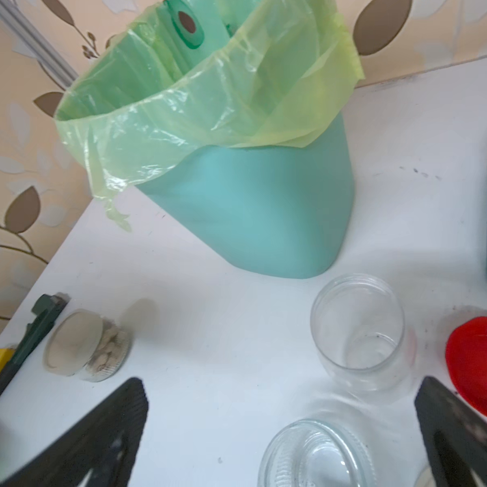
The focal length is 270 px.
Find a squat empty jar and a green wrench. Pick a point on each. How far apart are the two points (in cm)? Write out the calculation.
Squat empty jar: pixel (315, 455), depth ≈ 25.6 cm
Green wrench: pixel (24, 350), depth ≈ 49.2 cm
Gap in the image plane ≈ 49.4 cm
Depth gap = 49.2 - 25.6 = 23.6 cm
Total distance = sqrt(gap in the image plane^2 + depth gap^2) = sqrt(49.4^2 + 23.6^2) = 54.7 cm
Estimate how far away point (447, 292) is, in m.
0.28
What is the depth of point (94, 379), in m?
0.39
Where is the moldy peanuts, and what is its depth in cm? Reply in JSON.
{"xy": [108, 350], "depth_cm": 38.8}
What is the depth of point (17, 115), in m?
0.65
